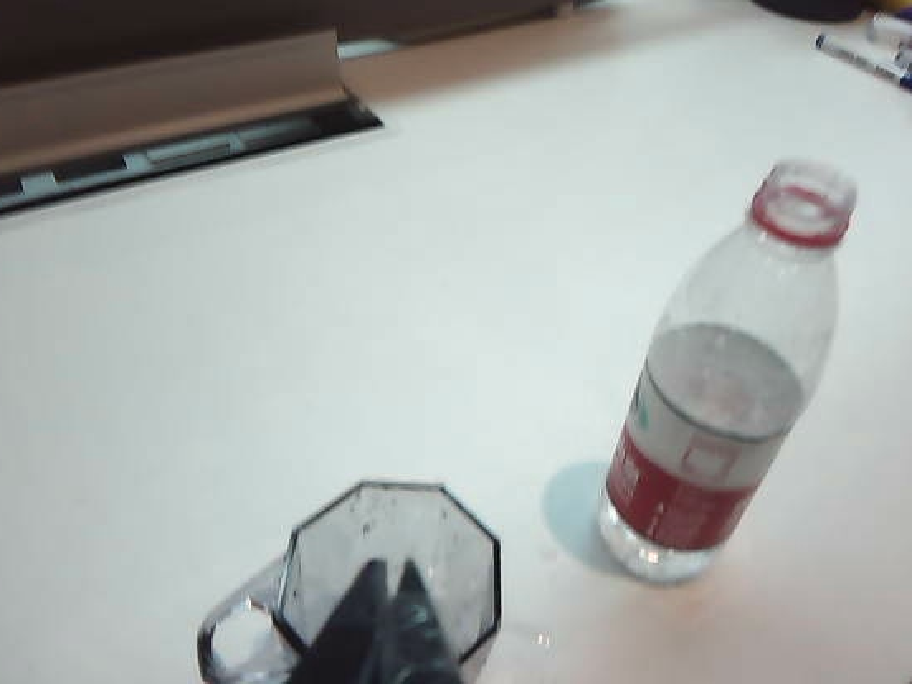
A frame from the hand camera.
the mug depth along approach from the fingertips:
14.4 cm
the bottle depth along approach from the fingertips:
17.0 cm
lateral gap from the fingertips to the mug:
left 4.4 cm
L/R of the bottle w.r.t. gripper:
right
